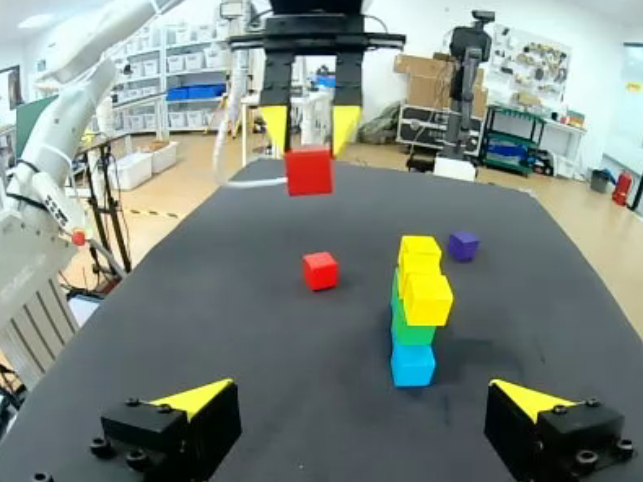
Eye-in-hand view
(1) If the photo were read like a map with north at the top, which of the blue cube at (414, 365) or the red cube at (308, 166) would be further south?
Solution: The blue cube
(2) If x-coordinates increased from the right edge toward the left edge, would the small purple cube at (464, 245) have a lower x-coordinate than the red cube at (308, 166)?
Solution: Yes
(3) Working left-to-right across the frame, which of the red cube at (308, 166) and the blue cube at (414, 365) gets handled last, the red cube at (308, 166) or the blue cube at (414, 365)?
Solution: The blue cube
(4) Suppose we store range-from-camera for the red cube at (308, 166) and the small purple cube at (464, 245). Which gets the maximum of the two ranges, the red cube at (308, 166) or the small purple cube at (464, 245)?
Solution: The small purple cube
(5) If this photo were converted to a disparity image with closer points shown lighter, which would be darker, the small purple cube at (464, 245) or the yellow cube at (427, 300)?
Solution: The small purple cube
